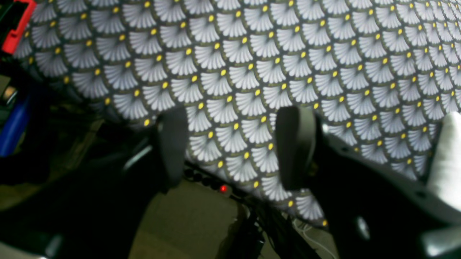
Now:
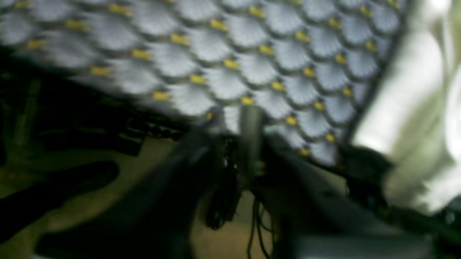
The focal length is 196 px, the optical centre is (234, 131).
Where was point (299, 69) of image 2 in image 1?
hidden
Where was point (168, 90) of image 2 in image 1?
[262, 181]
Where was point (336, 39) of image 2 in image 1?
[383, 156]
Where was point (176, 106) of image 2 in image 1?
[266, 193]
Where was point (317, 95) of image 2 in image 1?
hidden
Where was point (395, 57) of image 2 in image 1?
[430, 175]
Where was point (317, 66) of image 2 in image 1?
hidden
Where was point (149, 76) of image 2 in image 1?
[252, 171]
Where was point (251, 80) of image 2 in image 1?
hidden
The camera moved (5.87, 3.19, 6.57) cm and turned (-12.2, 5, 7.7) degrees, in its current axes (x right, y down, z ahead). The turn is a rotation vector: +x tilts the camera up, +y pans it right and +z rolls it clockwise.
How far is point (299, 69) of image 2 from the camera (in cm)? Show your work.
In image 1: hidden, so can't triangulate
Depth ≈ 14.8 cm
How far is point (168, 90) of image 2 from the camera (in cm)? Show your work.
In image 1: (262, 181)
Lens distortion: small
With the camera's turn undone = (262, 181) rotated by (12.2, -5, -7.7) degrees = (248, 135)
Shift in x = 248 - 168 = 80 px
Pixels from centre = 248 - 234 = 14 px
Depth = (focal length × move right - pixels from centre × move ahead) / shift = (196 × 5.87 - 14 × 6.57) / 80 = (1150.52 - 91.98) / 80 = 1058.54 / 80 = 13.2 cm
